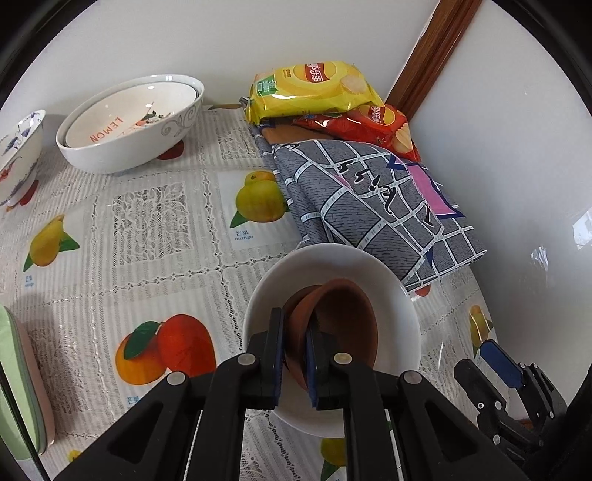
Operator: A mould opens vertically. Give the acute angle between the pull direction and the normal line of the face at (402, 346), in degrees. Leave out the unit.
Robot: 57
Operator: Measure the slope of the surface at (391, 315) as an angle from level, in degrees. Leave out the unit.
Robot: 51
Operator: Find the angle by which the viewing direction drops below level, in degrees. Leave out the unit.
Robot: 54
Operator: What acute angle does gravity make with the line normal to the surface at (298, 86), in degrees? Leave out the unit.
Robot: 28
